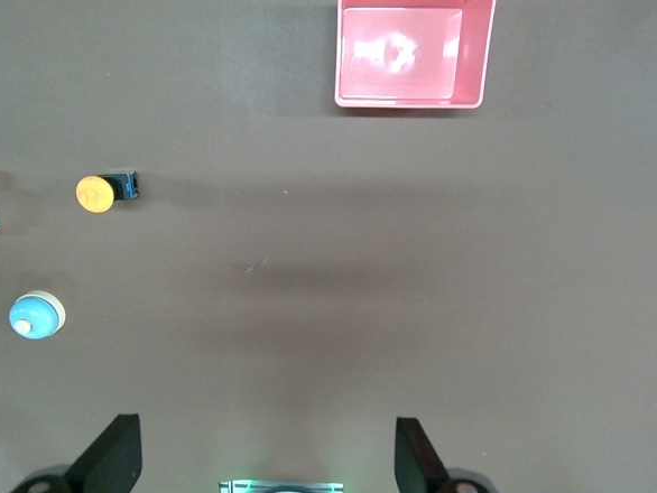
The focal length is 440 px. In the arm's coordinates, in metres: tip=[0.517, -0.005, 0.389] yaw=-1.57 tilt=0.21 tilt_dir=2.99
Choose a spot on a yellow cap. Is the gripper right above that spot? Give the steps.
Yellow cap: at (94, 193)
Where the gripper would land: (298, 216)
Offset right in the picture ~ -0.212 m
Offset up in the picture ~ 0.044 m
Picture right, in the arm's axes = (cos(yaw), sin(yaw)) = (cos(-1.57), sin(-1.57)) = (0.001, -1.000)
Picture up, in the arm's axes = (-sin(yaw), cos(yaw)) = (1.000, 0.001)
Move = offset right * picture right + offset up * picture up = -0.212 * (0.001, -1.000) + 0.044 * (1.000, 0.001) = (0.044, 0.212) m
New position = tip + move = (0.517, -0.005) + (0.044, 0.212) = (0.561, 0.207) m
Distance to move = sqrt(0.044**2 + 0.212**2) = 0.217 m
Lined up (within 0.02 m)? 0.217 >= 0.02, so no
